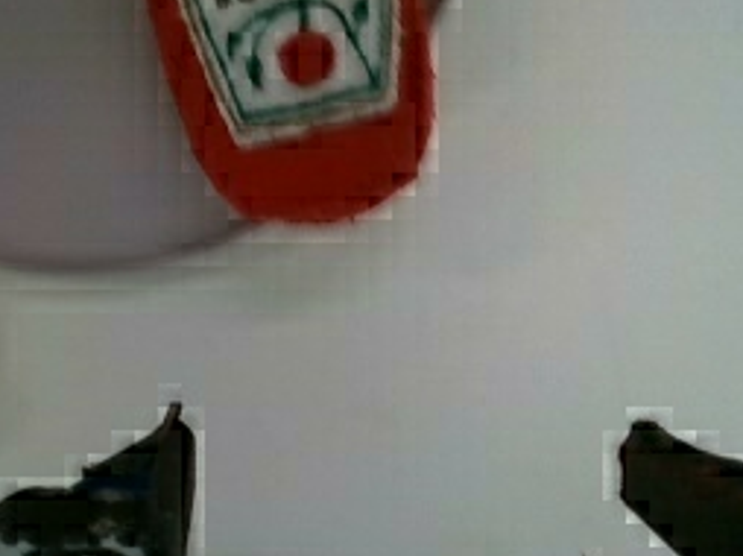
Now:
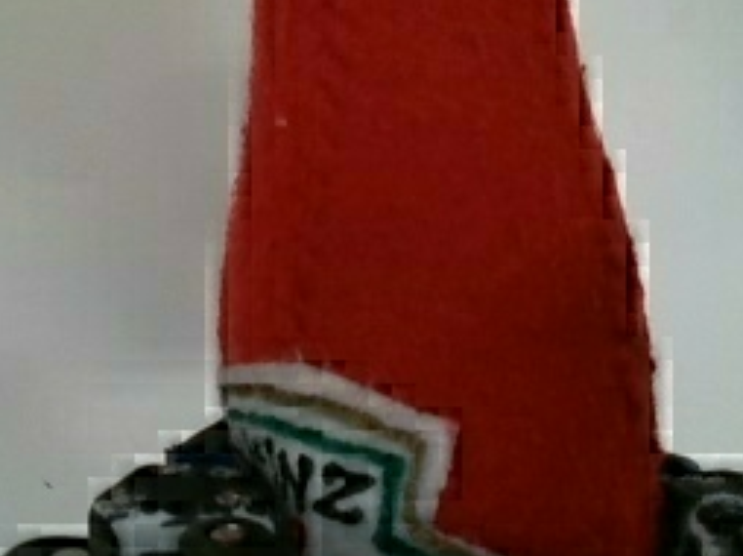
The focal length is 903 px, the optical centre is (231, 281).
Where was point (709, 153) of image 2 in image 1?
out of view
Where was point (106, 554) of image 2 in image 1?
on the gripper
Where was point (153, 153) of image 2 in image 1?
out of view
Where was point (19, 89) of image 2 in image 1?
out of view
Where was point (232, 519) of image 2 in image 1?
on the gripper
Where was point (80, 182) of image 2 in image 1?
out of view
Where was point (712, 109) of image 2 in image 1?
out of view
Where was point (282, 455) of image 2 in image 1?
moved
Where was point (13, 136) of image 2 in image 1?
out of view
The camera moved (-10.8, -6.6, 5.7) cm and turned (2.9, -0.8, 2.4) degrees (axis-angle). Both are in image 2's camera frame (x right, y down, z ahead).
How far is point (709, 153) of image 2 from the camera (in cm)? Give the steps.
Match in image 1: out of view, so can't triangulate
Depth ≈ 25.1 cm
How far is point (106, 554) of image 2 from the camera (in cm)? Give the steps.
Match in image 1: it moves with the camera, so can't triangulate
Depth ≈ 10.4 cm
